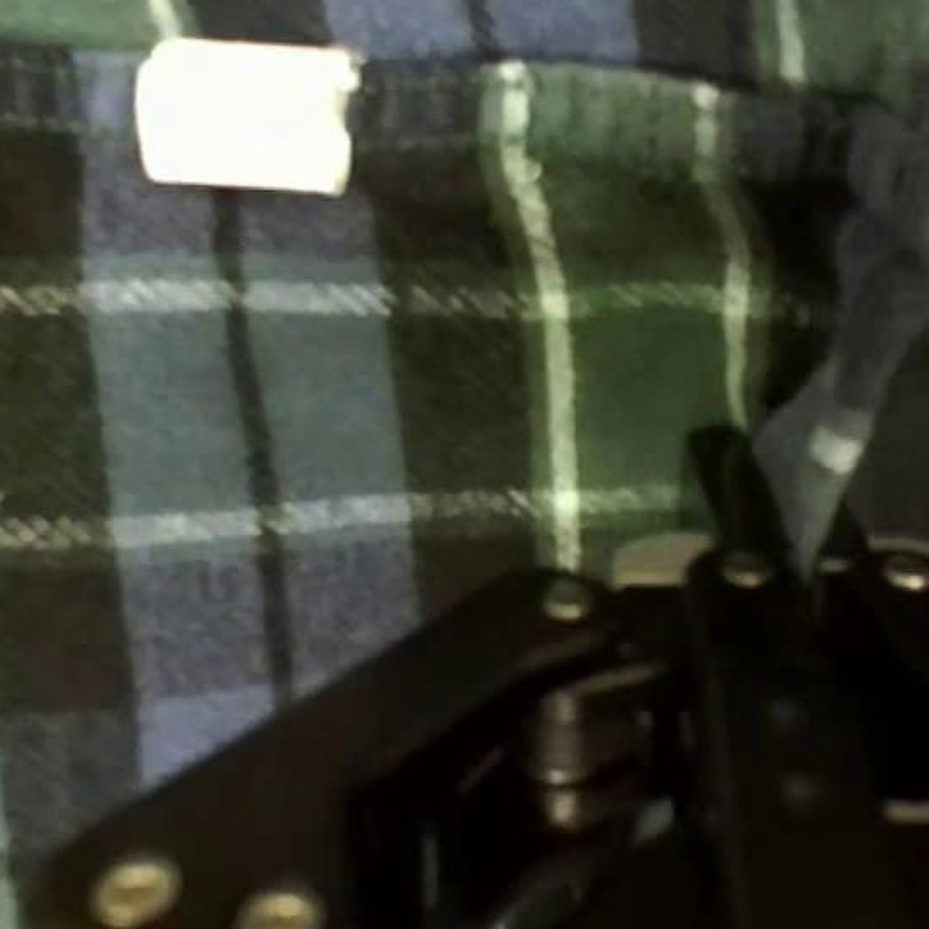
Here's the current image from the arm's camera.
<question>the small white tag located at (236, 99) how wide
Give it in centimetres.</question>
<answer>1.8 cm</answer>
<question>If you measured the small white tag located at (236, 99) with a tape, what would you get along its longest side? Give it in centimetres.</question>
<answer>2.6 cm</answer>
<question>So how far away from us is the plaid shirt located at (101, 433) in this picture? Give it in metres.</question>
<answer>0.158 m</answer>
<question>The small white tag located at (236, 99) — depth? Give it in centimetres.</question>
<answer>15.4 cm</answer>
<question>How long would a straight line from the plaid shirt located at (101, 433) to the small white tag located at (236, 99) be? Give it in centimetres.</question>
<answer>4.5 cm</answer>
